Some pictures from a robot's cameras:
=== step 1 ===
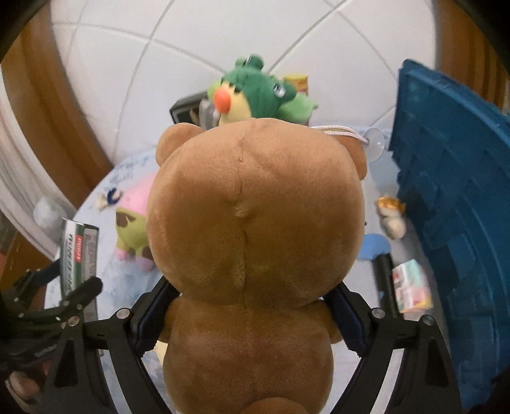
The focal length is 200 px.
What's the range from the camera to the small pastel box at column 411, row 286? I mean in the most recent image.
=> 18.4 cm.
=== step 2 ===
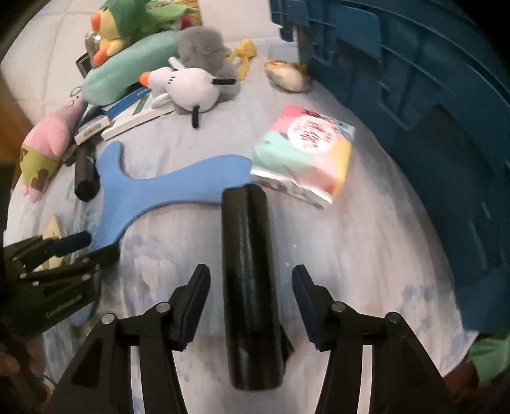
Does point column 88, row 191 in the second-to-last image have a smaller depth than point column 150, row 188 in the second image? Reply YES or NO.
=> NO.
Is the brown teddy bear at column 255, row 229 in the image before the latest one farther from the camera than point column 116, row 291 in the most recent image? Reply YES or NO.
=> NO.
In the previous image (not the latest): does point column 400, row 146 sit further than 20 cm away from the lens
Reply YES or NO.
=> YES.
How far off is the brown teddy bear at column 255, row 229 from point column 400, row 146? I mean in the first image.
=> 34.1 cm.
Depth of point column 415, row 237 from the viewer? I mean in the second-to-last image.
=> 28.7 cm.
